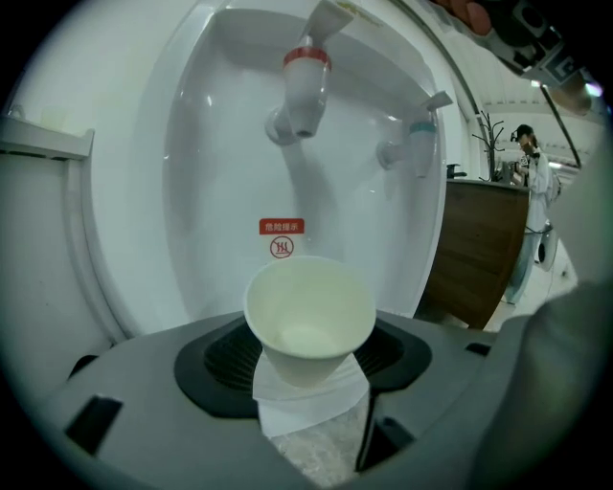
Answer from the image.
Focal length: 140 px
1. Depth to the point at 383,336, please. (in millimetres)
~59 mm
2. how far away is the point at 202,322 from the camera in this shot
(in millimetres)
~64 mm
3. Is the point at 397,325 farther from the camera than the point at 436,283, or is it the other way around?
The point at 436,283
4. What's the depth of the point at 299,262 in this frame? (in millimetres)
~85 mm
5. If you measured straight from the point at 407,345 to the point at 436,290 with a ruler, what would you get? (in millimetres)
~673 mm
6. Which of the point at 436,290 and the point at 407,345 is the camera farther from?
The point at 436,290
